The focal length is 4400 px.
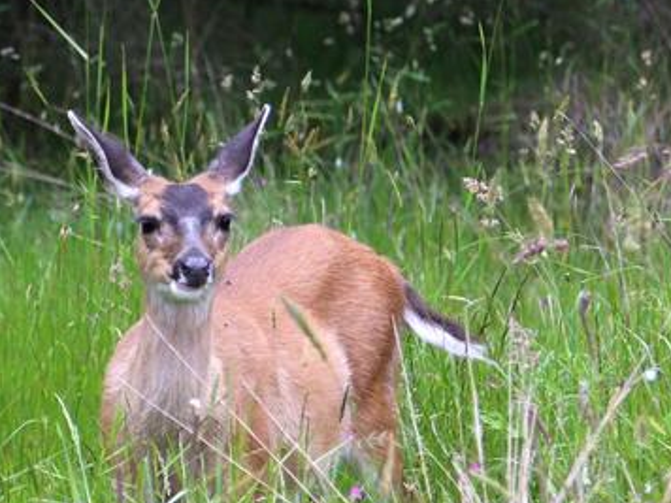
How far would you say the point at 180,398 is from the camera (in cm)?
929

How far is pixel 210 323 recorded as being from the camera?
370 inches

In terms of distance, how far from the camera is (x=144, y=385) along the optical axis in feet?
30.4

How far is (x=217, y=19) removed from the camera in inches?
814

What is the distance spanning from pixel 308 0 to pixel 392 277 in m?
10.8

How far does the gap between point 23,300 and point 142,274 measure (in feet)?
4.68

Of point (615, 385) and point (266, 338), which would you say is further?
point (266, 338)

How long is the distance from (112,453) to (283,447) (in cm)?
68

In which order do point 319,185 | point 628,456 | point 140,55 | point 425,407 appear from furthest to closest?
point 140,55
point 319,185
point 425,407
point 628,456

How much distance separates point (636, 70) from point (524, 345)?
8375 mm

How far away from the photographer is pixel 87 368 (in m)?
10.2

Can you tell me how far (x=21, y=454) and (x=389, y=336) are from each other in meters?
1.38

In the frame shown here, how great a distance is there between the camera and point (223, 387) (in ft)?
31.1

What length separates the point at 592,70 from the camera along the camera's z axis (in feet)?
56.6

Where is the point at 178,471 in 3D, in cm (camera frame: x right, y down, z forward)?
(-33, 46, 914)

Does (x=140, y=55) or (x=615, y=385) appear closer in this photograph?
(x=615, y=385)

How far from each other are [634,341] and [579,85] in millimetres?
7655

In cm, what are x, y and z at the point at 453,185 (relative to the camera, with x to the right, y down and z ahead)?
(44, -25, 1651)

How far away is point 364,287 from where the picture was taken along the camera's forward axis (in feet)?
34.8

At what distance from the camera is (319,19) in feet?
71.9

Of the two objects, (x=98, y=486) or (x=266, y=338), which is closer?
(x=98, y=486)

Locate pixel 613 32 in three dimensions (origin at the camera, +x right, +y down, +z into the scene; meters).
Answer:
(1.13, -0.89, 17.83)

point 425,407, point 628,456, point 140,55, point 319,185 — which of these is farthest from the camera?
point 140,55
